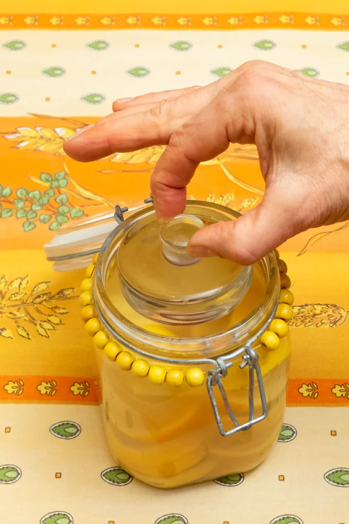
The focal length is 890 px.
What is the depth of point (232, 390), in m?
0.50
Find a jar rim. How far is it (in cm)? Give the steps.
Position in the image: (178, 343)
Edges: (93, 289), (265, 318)
Size in pixels = √((265 - 93)² + (318 - 289)²) = 174 px
Physical size ≈ 9.7 cm
Depth = focal length · physical size / size in pixels = 890 · 9.7 / 174 = 49.6 cm
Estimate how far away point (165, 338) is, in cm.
47.8
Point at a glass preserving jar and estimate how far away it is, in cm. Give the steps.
Position in the image: (184, 349)
Edges: (151, 206), (216, 477)
Size in pixels = √((216 - 151)² + (477 - 206)²) = 279 px
Physical size ≈ 15.8 cm
Depth = focal length · physical size / size in pixels = 890 · 15.8 / 279 = 50.4 cm
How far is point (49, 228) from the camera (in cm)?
67.1
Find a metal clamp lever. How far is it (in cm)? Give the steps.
Position in the image: (217, 381)
Edges: (236, 432), (240, 348)
Size in pixels = √((240 - 236)² + (432 - 348)²) = 84 px
Physical size ≈ 4.5 cm
Depth = focal length · physical size / size in pixels = 890 · 4.5 / 84 = 47.7 cm
